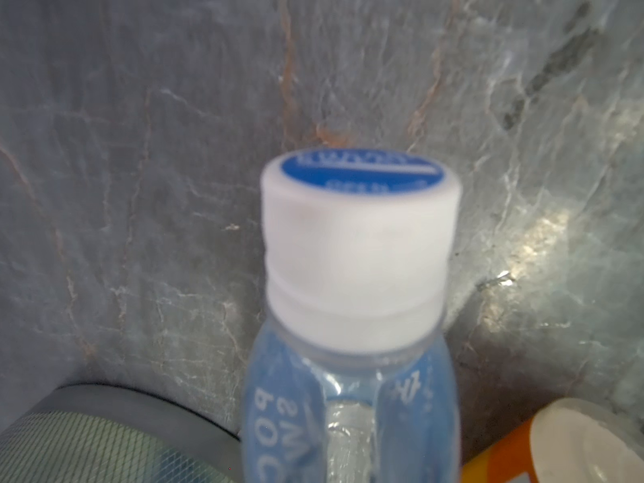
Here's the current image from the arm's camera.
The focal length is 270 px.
Input: Work out how far the point at <129, 122> is from the camera's viewpoint.
Output: 0.10 m.
Input: Is the distance from the camera to the point at <149, 317> greater than the distance to the point at <469, 280>?
Output: Yep.
Input: For this image, determine the depth of the point at <591, 265>.
Output: 0.08 m.
Input: In terms of distance from the camera, by what margin does the point at <44, 257> exceed the point at <218, 39>?
Output: 0.06 m.
Input: In this picture, how far from the camera is the point at <44, 49>?
Output: 0.10 m.
